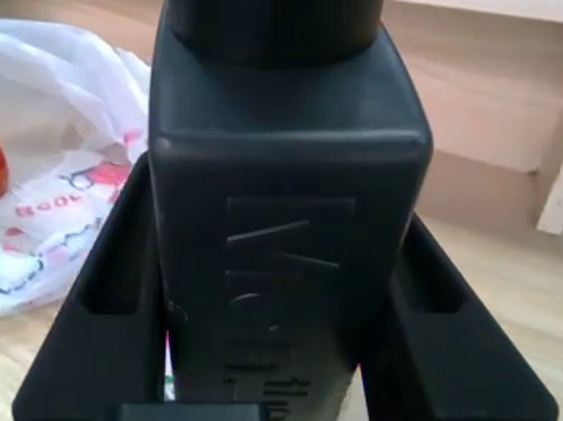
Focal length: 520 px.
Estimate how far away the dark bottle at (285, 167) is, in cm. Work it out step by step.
True size ≈ 3.3 cm
Opposite edges: (152, 167), (426, 167)
Size in the image = 426 − 152 = 274 px
Depth = focal length × true size ÷ size in the image = 520 × 3.3 ÷ 274 = 6.3 cm
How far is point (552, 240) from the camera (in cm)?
40.8
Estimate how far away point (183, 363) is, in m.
0.090
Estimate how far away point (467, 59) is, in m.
0.486
